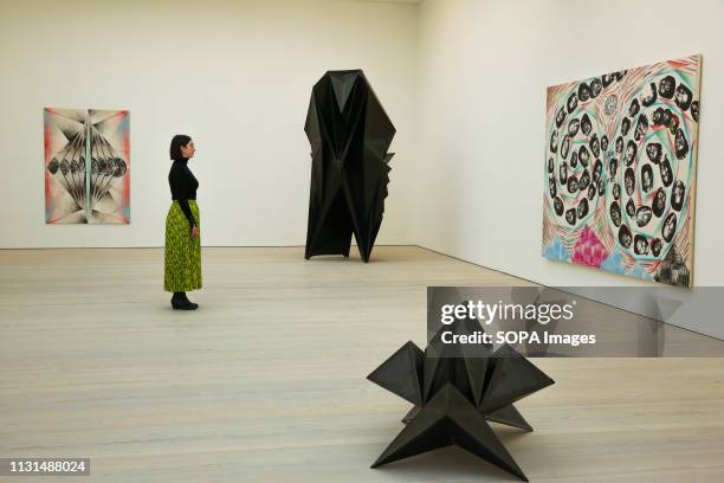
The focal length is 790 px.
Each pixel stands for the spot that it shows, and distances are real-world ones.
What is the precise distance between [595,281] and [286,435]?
4.47 meters

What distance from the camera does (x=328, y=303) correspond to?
702cm

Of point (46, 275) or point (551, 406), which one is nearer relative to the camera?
point (551, 406)

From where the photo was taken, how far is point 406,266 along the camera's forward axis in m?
9.82

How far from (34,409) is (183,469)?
3.81 ft

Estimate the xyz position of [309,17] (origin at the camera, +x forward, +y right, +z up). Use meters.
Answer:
(12.18, -0.81, 3.45)

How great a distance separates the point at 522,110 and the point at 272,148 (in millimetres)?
4721

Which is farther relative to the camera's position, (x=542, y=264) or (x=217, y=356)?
(x=542, y=264)

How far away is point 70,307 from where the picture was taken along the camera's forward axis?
6.60 m

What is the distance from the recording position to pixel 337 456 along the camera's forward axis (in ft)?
10.5

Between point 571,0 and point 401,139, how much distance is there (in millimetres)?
5409

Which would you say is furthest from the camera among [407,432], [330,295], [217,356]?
[330,295]

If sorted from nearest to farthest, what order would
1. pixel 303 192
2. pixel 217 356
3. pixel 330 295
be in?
pixel 217 356 → pixel 330 295 → pixel 303 192

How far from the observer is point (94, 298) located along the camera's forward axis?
706 centimetres

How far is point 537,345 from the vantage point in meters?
5.31

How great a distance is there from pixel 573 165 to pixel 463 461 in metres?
4.81

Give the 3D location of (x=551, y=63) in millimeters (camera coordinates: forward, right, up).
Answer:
(7918, 1898, 1780)

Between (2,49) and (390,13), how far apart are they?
5757 mm

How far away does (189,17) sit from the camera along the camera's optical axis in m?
11.8

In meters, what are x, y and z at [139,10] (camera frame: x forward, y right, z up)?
(11.64, -3.28, 3.40)

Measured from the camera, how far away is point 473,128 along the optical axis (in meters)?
10.0

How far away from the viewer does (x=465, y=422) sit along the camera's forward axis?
3.05 m

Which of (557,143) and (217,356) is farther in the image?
(557,143)
